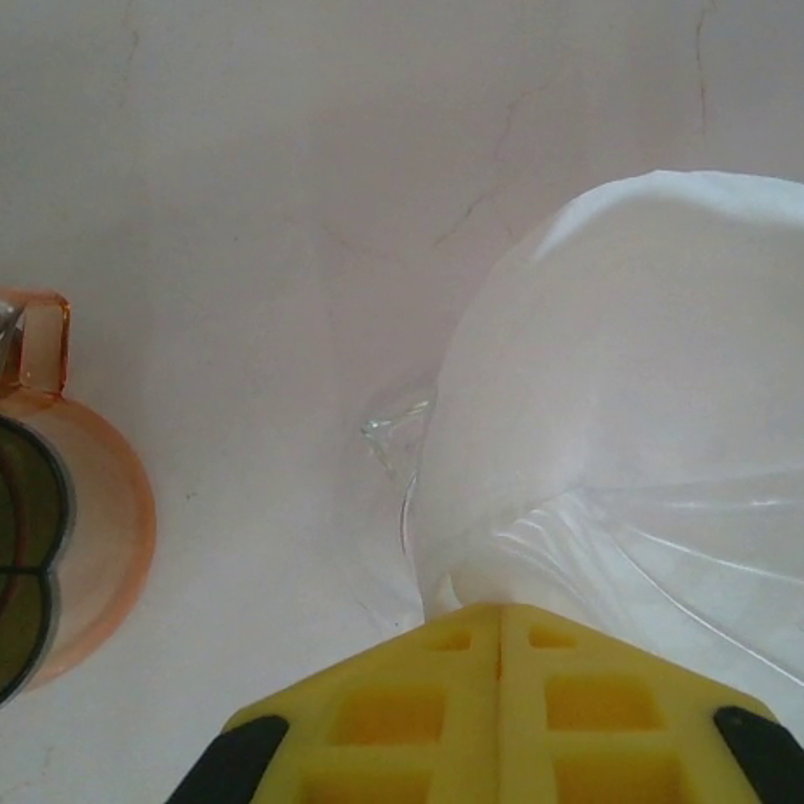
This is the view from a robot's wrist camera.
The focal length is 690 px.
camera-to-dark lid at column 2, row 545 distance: 0.163 m
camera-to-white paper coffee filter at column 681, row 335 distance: 0.129 m
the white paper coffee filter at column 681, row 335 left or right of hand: right
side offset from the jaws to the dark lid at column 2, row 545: 0.119 m left
